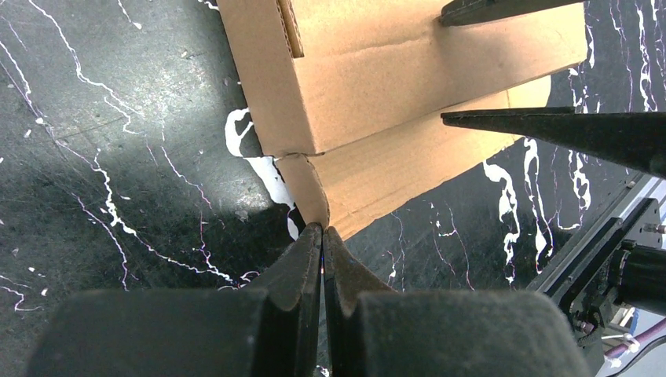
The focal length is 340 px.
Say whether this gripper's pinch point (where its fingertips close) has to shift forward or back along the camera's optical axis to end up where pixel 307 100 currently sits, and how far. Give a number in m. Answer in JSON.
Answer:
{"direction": "back", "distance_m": 0.043}

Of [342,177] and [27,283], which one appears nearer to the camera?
[27,283]

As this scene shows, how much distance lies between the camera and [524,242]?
0.265 meters

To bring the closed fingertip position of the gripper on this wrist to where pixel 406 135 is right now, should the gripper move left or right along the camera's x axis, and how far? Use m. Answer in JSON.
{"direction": "right", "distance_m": 0.046}

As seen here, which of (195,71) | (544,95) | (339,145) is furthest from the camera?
(544,95)

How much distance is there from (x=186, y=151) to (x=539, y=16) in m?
0.180

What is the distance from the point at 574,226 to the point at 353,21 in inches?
11.84

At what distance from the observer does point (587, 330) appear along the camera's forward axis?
0.315 meters

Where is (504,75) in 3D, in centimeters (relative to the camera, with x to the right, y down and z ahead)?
(8.3, -5.5, 15.8)

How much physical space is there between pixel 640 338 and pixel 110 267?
539 mm

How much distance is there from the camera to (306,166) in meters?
0.137

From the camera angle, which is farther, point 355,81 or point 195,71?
point 195,71

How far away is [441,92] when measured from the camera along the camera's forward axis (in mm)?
138

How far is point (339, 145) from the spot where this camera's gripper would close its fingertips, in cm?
4.9

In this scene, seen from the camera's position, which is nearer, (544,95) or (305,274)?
(305,274)

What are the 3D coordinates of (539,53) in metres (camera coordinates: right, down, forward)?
(0.107, -0.070, 0.170)

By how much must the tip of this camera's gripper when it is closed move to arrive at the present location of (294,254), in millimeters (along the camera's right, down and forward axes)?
(-8, 2, -42)

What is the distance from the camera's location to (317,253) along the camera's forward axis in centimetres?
11.7

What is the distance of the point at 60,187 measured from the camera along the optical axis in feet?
0.387

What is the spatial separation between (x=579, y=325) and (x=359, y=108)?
1.083 feet

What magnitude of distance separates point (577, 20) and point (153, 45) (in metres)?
0.214

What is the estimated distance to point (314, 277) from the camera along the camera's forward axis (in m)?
0.101

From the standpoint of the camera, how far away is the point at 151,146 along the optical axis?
5.16 inches

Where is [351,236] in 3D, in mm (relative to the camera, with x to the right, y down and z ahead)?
(13, 23, 177)

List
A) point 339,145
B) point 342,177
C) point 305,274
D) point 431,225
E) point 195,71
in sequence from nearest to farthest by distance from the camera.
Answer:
point 305,274 → point 339,145 → point 195,71 → point 342,177 → point 431,225

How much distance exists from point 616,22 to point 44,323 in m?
0.463

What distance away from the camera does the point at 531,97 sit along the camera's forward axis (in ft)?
0.751
